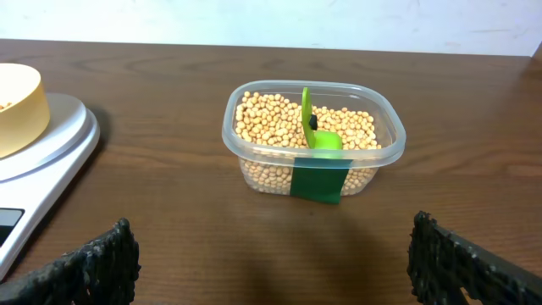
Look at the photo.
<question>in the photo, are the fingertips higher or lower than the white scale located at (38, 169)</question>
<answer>lower</answer>
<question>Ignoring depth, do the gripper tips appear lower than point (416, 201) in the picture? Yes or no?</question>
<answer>yes</answer>
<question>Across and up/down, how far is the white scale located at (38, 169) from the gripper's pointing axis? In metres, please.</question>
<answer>left by 0.216; down by 0.051</answer>
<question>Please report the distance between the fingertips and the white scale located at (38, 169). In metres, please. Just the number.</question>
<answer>0.269</answer>
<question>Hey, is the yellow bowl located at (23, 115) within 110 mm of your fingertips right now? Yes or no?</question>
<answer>no</answer>
